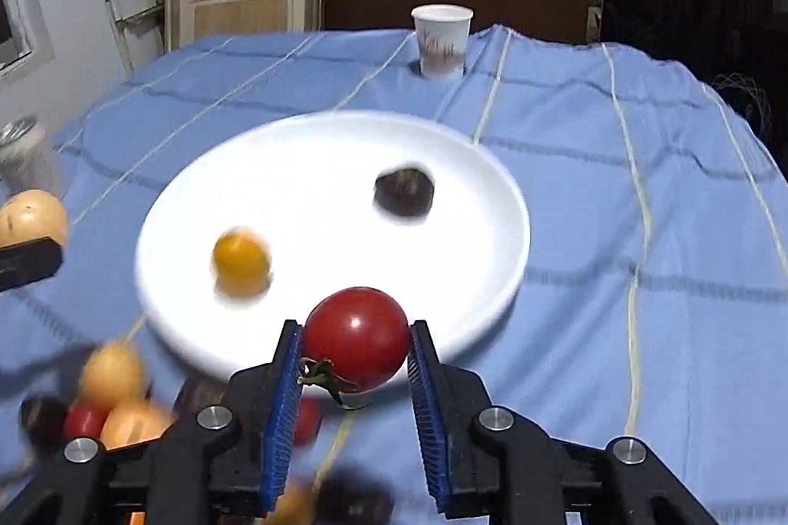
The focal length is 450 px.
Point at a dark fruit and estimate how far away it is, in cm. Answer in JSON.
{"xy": [404, 192], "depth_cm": 31.3}
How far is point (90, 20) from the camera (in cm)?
125.7
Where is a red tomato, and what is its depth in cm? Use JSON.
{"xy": [356, 327], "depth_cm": 10.9}
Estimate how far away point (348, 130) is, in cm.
38.2
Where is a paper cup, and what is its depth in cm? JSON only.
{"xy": [441, 25], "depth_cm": 47.9}
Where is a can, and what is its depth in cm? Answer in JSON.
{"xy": [24, 160], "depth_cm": 33.8}
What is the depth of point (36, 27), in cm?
108.9
